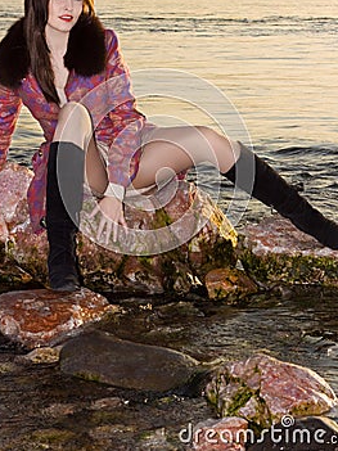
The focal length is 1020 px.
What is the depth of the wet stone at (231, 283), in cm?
636.3
